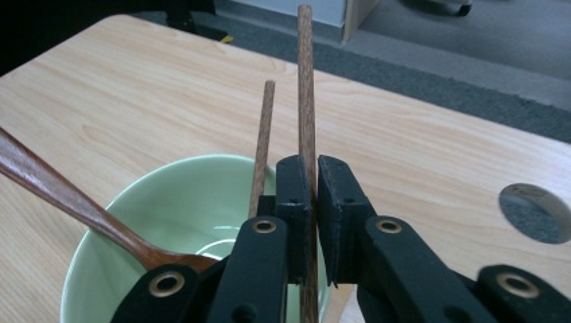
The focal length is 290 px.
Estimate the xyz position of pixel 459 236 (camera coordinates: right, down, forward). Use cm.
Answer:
(12.5, 5.4, 20.7)

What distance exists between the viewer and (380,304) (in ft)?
0.21

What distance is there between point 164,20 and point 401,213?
1624mm

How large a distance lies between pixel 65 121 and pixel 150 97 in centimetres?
8.5

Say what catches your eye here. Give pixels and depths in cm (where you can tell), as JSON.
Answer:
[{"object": "wooden spoon", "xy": [66, 202], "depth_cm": 14.1}, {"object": "brown wooden chopstick", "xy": [306, 101]}, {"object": "pale green bowl", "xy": [167, 222], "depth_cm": 18.0}]

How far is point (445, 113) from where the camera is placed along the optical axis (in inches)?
11.03

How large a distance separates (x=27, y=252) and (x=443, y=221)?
0.31 m

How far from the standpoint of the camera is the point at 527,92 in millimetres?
1153

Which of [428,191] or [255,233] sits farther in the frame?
[428,191]

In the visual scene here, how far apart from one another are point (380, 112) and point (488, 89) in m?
1.17

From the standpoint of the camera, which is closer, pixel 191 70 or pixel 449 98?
pixel 191 70

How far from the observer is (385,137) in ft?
0.87

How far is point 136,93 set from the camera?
0.32m

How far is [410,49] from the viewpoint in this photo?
136.2 centimetres

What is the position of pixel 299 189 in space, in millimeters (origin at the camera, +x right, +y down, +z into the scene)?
(4, 8, 83)

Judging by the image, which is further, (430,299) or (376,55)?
(376,55)

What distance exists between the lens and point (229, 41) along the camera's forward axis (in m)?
1.46

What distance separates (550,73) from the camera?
1215 millimetres
